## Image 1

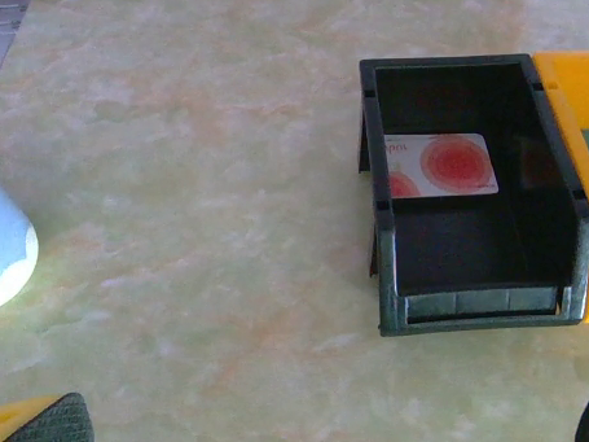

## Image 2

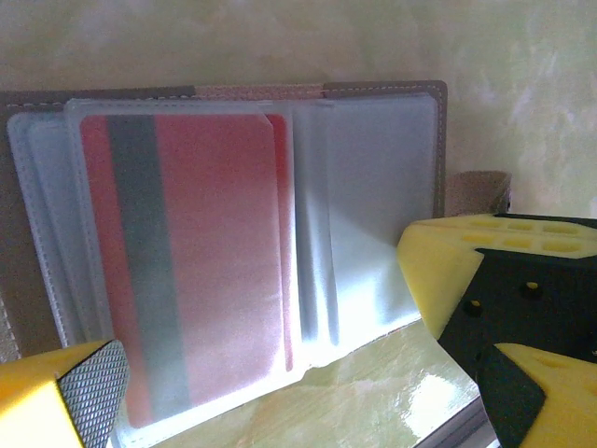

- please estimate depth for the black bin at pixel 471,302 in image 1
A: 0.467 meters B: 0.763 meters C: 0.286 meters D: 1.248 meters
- C: 0.286 meters
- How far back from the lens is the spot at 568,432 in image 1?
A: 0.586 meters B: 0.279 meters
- B: 0.279 meters
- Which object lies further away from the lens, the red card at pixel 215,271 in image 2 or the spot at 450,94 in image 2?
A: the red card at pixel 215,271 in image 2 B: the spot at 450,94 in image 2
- B: the spot at 450,94 in image 2
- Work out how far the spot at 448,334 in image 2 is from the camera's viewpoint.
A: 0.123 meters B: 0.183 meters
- A: 0.123 meters
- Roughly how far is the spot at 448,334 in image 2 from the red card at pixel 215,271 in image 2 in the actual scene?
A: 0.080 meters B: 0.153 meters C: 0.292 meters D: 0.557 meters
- A: 0.080 meters
